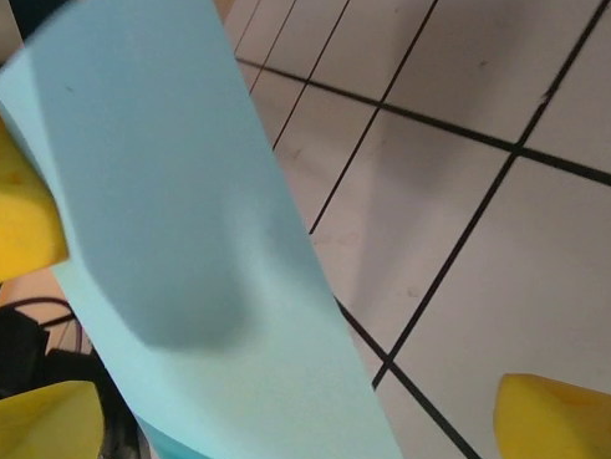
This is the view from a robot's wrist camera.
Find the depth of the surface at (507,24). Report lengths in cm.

21.7

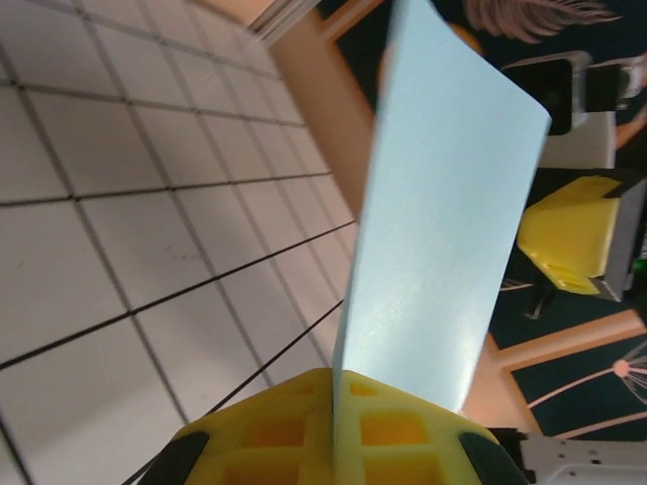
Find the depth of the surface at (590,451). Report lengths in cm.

40.4

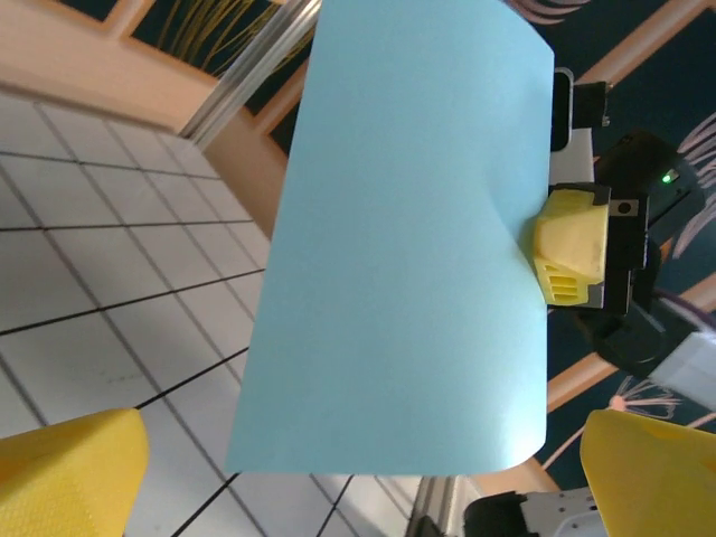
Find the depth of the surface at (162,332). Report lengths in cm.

45.6

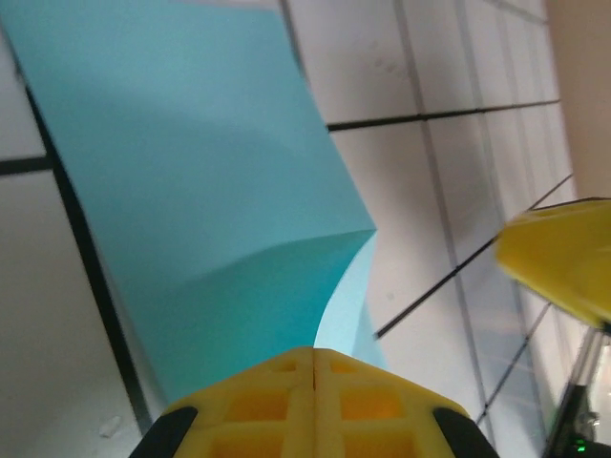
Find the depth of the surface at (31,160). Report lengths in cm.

9.2

